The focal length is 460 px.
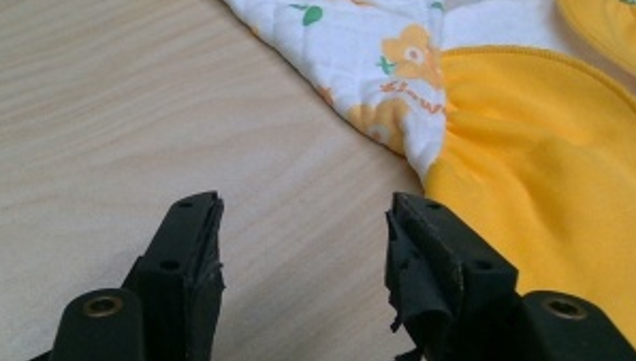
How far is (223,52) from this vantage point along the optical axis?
172mm

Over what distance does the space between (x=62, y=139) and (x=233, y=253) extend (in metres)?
0.065

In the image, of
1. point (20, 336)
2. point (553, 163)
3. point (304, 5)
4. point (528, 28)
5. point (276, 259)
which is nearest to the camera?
point (20, 336)

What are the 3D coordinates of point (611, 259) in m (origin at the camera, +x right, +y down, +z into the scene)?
(0.082, 0.022, 0.138)

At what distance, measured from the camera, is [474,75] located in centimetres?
18.4

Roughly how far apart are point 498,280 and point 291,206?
0.078 meters

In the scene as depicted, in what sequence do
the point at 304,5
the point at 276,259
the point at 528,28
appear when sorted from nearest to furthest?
the point at 276,259 < the point at 304,5 < the point at 528,28

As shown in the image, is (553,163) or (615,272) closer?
(615,272)

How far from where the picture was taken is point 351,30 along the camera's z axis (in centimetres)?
18.2

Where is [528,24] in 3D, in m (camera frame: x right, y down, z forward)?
(0.091, -0.068, 0.218)

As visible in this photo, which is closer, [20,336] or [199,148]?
[20,336]

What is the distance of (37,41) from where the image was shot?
0.156 meters

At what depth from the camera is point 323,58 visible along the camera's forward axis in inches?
6.73

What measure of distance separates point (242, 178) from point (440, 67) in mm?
91

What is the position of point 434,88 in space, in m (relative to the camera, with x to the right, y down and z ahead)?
(0.041, -0.033, 0.173)

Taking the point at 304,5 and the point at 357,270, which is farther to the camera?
the point at 304,5

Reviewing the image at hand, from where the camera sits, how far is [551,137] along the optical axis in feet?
0.534

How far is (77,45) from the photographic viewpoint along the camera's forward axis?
15.8cm

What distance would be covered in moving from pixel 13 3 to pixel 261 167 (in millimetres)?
114

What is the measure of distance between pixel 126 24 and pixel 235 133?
0.064 m

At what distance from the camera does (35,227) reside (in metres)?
0.119

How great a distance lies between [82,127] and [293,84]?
0.074 m

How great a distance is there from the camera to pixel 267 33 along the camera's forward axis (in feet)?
0.580
